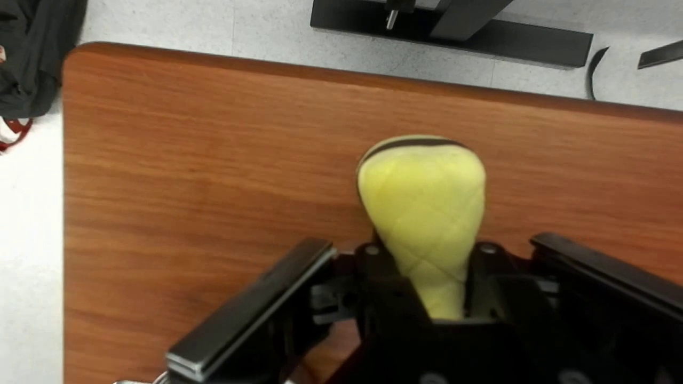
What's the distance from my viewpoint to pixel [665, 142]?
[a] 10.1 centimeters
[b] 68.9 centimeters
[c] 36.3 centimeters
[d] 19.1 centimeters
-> [d]
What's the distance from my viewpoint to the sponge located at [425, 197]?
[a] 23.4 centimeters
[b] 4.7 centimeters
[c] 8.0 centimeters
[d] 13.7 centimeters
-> [d]
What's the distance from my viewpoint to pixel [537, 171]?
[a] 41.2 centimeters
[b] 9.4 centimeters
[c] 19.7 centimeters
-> [c]
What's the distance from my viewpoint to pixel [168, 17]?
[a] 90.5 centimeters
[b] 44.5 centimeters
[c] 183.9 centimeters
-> [a]
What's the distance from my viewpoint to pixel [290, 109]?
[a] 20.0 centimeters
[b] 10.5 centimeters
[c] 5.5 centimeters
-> [a]
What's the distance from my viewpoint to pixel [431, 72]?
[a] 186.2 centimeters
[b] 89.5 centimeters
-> [b]
